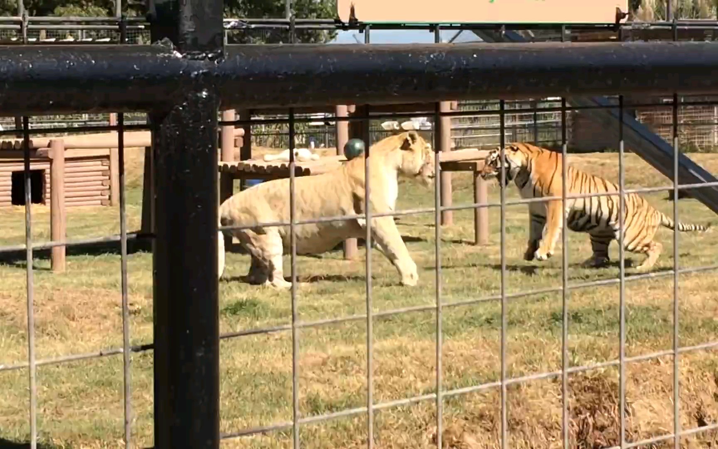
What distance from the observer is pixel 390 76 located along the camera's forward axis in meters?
1.93

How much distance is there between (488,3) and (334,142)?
15.8 metres

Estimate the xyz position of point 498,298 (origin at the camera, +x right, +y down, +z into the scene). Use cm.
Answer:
(26, 14, 224)

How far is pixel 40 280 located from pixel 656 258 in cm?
522

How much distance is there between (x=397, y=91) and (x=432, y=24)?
21.7ft

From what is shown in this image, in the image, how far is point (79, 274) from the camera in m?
9.84

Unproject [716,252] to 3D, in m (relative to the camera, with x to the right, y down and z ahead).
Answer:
(3.14, 0.25, 10.58)

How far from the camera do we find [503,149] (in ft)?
7.51

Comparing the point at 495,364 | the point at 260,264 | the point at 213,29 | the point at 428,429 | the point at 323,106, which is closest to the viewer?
the point at 213,29

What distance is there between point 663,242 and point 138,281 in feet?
18.9

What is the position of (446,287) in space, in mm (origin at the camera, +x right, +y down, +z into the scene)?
(625, 449, 8672)

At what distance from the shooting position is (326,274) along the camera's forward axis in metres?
9.84

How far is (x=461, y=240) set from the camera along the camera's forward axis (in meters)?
12.5

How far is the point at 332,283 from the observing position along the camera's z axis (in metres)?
9.16

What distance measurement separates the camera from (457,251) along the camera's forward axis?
11406mm

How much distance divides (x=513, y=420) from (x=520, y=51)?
2353mm

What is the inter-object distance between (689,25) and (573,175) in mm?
1981

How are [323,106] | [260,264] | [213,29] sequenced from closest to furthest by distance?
[213,29]
[323,106]
[260,264]

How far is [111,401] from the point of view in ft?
17.5

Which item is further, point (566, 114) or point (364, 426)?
point (364, 426)

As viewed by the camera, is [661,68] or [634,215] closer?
[661,68]

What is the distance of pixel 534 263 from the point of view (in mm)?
10273
